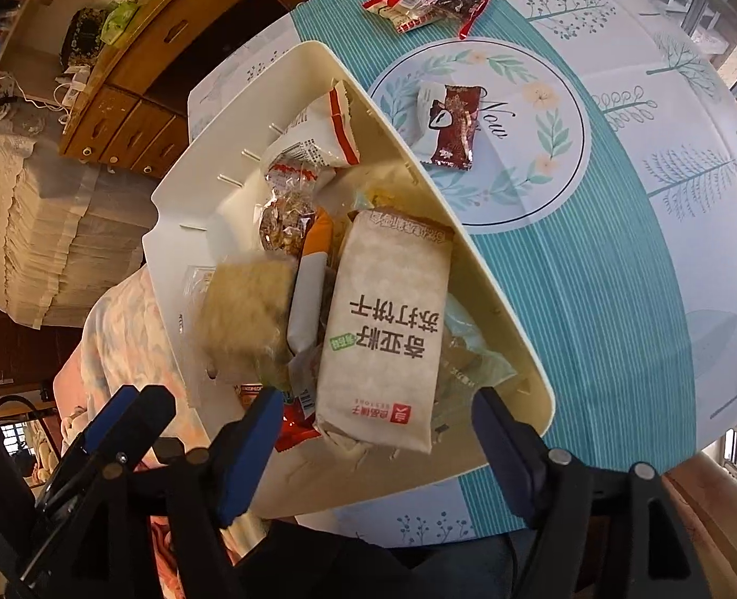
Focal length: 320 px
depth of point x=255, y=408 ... 99 millimeters.
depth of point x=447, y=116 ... 223 millimeters.
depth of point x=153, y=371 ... 578 millimeters.
